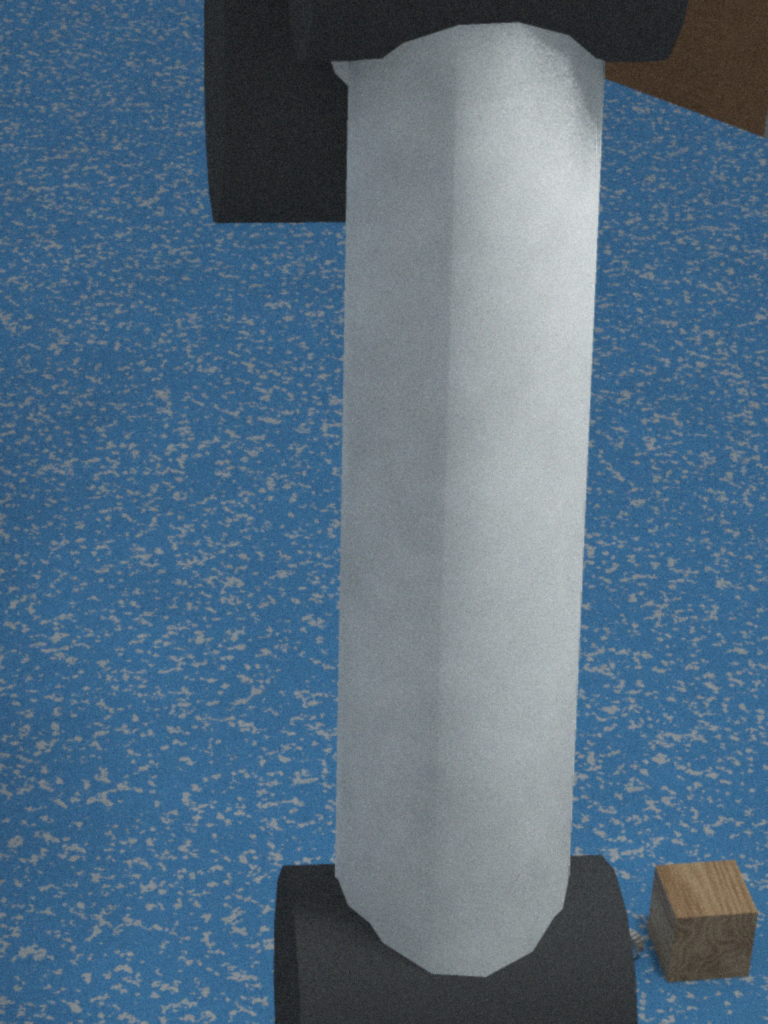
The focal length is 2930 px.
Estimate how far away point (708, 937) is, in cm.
122.1
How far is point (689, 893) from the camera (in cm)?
122.6
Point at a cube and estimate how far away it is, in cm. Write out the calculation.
Location: (702, 921)
Edges: (698, 862), (706, 979)
Apparent span = sqrt((706 - 698)**2 + (979 - 862)**2) = 117 px
Real span ~ 4.9 cm
Distance = focal length * real span / apparent span = 2930 * 4.9 / 117 = 122.7 cm
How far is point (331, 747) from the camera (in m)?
1.361
